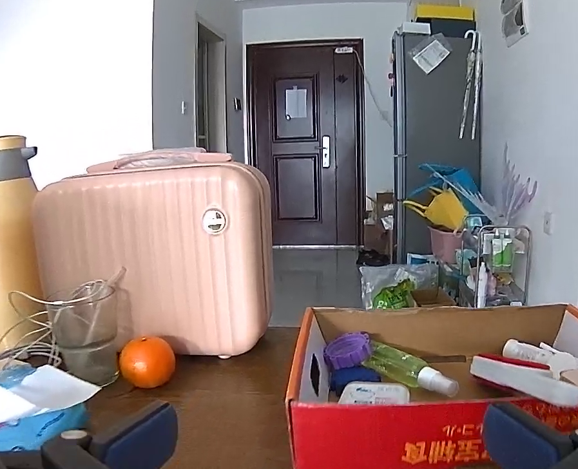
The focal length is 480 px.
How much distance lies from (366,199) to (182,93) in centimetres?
226.3

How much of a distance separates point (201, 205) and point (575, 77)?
1541 millimetres

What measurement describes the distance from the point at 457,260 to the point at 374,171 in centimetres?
241.4

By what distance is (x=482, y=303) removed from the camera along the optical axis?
6.521ft

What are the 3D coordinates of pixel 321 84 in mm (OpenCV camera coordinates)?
(304, -1501, 4638)

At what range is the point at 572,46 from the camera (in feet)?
4.73

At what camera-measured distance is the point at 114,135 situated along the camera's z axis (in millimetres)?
2741

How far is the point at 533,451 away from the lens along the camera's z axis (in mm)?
94

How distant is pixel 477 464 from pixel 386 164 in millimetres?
4504

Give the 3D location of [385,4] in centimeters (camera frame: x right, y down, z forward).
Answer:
(90.0, -229.9, 433.4)

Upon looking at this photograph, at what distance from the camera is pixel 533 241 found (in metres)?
1.94

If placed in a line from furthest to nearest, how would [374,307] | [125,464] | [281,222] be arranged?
[281,222] → [374,307] → [125,464]

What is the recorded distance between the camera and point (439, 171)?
269.5cm

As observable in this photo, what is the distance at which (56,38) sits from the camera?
2691 millimetres

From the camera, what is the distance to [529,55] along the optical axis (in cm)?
190.7

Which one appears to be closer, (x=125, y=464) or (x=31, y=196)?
(x=125, y=464)

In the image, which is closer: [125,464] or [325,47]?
[125,464]

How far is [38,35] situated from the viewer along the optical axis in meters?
2.71

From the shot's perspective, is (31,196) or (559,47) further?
(559,47)

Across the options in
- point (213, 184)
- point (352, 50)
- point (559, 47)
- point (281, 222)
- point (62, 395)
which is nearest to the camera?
point (62, 395)

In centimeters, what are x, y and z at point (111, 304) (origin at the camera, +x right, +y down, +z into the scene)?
(-21.3, 7.9, 54.7)

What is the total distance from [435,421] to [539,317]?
284 millimetres

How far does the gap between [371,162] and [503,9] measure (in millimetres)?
2606
